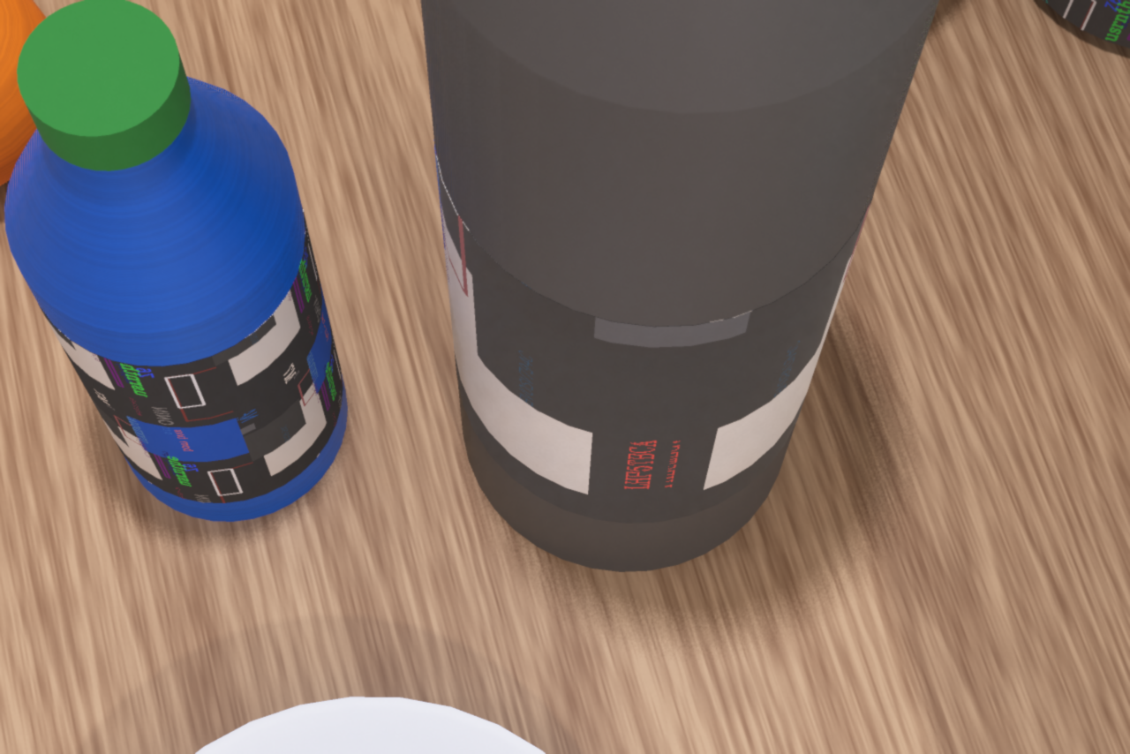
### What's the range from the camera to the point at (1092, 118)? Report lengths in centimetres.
about 55.7 cm

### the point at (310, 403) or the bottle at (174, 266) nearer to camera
the bottle at (174, 266)

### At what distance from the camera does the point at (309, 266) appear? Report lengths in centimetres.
about 43.1 cm

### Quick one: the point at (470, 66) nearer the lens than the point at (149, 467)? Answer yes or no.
yes

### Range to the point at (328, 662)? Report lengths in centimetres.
about 49.2 cm

